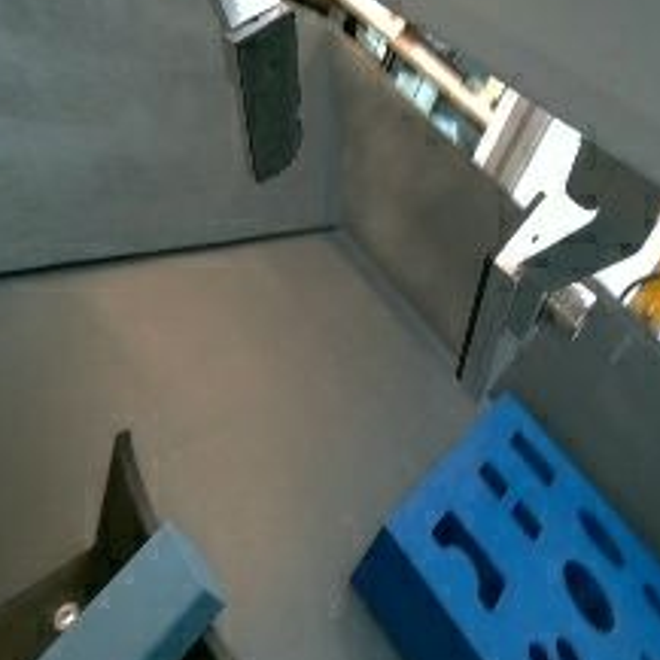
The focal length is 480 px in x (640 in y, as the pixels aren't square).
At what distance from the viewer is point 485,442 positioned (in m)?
0.40

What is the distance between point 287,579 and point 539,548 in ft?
0.61

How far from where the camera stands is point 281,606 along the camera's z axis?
285mm

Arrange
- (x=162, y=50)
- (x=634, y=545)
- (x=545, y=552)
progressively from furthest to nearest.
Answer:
1. (x=162, y=50)
2. (x=634, y=545)
3. (x=545, y=552)

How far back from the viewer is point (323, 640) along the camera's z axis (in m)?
0.28

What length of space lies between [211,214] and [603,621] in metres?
0.43

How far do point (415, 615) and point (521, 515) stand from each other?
0.428 ft

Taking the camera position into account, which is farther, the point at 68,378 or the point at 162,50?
the point at 162,50

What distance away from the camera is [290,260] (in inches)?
21.01

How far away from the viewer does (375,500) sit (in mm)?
374

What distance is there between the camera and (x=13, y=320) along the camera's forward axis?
0.32 metres

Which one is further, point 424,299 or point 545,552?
point 424,299

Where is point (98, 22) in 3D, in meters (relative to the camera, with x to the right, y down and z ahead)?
(-0.191, -0.190, 0.397)

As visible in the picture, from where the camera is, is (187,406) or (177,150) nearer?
(187,406)

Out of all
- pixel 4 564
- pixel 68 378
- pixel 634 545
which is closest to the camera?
pixel 4 564

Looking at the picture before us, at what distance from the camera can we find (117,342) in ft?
1.16

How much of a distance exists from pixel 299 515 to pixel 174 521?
0.09 meters

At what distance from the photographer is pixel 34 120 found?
1.169ft

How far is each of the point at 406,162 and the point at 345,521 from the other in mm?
368

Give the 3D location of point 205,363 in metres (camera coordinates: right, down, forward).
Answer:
(-0.098, 0.020, 0.378)

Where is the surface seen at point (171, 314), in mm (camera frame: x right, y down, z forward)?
(-130, -9, 395)

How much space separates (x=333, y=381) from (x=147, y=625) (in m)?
0.29

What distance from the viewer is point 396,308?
0.58 metres
